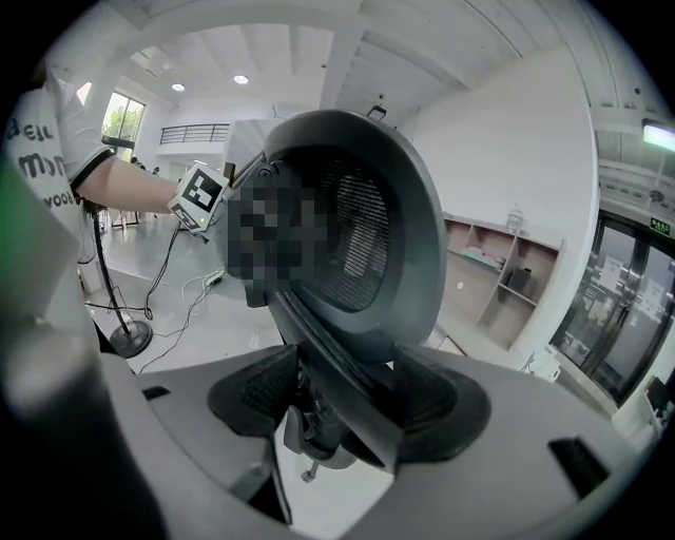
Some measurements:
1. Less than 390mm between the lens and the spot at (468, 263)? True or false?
False
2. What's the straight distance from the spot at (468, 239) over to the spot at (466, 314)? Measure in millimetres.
485mm
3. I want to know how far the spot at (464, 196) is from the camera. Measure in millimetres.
973mm
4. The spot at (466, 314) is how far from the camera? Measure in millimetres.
859mm
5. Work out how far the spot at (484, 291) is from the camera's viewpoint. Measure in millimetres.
758mm
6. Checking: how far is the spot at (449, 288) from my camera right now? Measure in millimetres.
1050mm
